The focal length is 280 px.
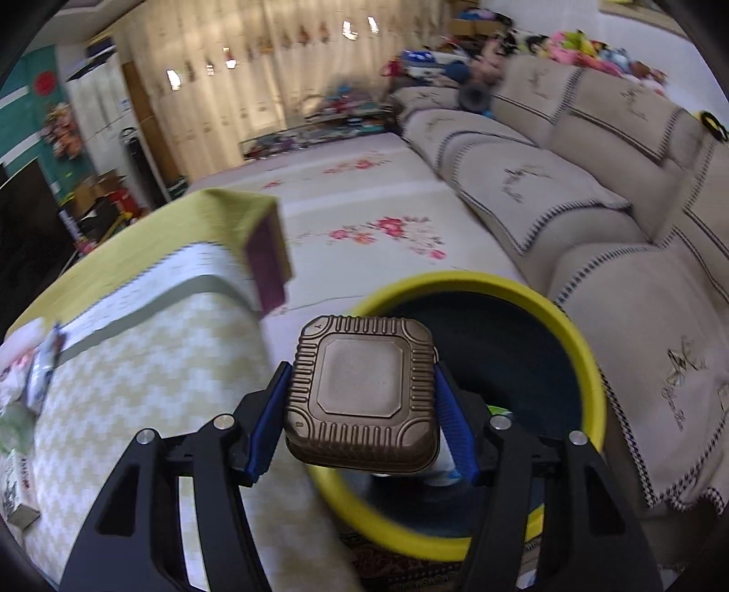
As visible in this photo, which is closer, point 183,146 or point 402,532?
point 402,532

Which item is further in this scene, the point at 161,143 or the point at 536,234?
the point at 161,143

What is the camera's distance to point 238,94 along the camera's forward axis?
6.147 feet

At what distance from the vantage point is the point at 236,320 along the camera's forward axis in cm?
21.1

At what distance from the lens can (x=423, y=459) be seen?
0.294 feet

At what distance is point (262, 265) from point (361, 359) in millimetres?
416

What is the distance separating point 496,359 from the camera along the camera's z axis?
265 mm

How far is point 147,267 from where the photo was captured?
0.784ft

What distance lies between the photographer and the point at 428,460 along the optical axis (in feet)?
0.30

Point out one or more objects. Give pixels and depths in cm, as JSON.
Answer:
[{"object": "table", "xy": [137, 364], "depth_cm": 16.7}, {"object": "brown ribbed square container", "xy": [365, 392], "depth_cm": 10.2}, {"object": "beige sofa", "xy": [570, 191], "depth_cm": 66.0}, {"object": "floral rug", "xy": [365, 227], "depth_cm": 113.1}, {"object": "yellow-rimmed bin", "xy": [524, 357], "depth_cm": 23.6}]

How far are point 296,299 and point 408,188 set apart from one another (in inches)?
32.46

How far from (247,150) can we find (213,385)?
2.56 meters

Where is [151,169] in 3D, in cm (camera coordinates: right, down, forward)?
(-174.7, -107.4, 165.2)

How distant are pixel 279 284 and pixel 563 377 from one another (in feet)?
1.63

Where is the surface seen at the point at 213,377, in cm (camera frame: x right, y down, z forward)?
(-9.6, 5.1, 15.8)

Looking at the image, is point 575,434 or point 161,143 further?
point 161,143

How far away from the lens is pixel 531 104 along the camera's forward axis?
1.06 metres

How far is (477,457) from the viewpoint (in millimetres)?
64
